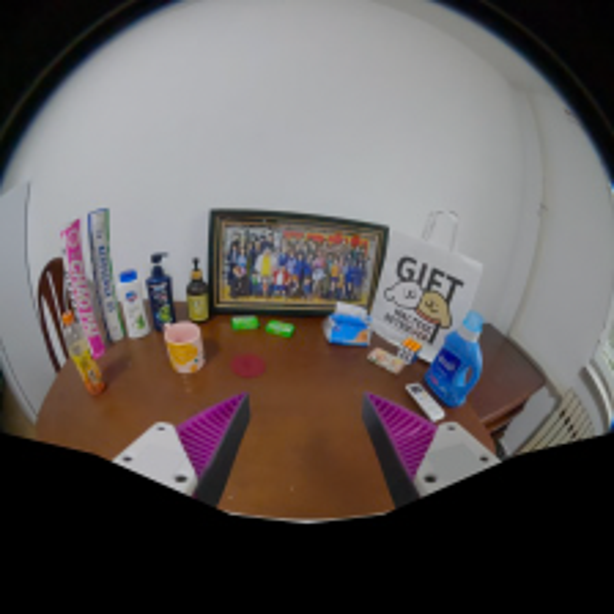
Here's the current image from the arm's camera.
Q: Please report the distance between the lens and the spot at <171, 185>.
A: around 25.0 inches
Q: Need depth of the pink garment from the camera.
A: This image doesn't seem to have a pink garment in it.
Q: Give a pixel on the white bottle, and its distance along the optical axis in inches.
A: <132, 305>, 21.8 inches
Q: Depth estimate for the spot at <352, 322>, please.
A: around 28.2 inches
